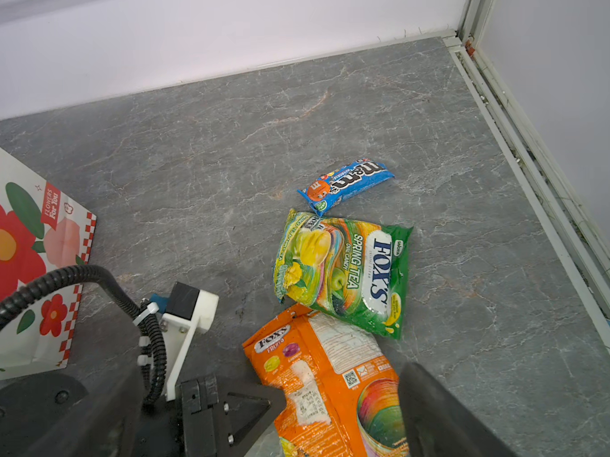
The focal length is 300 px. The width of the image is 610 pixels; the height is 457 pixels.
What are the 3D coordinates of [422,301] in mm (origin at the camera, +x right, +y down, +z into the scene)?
(125, 74, 353)

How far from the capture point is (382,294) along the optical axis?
324 millimetres

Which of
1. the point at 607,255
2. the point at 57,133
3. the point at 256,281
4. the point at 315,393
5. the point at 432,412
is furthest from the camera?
the point at 57,133

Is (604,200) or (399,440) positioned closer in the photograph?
(399,440)

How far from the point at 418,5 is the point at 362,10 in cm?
10.2

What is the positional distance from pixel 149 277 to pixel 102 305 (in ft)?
0.229

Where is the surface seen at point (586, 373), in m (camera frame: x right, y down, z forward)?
(0.250, 0.121, 0.312)

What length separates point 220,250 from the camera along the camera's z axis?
0.404 meters

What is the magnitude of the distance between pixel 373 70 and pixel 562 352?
455 mm

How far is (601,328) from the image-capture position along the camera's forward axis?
12.91 inches

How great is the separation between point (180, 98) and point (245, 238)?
0.358 m

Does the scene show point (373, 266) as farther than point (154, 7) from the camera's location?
No

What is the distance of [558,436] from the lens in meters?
0.293

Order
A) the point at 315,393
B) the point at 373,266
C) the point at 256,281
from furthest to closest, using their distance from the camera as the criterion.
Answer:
the point at 256,281 → the point at 373,266 → the point at 315,393

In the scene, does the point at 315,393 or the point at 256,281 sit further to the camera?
the point at 256,281

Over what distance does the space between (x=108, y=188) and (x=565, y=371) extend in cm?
62.8

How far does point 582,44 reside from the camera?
396 millimetres

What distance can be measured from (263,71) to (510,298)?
1.734ft

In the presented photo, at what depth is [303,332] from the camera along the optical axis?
1.036ft

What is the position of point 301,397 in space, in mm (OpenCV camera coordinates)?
(-5, 143, 284)

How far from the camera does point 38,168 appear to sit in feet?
1.736

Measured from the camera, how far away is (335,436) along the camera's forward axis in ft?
0.875

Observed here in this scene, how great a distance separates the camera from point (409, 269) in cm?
37.0
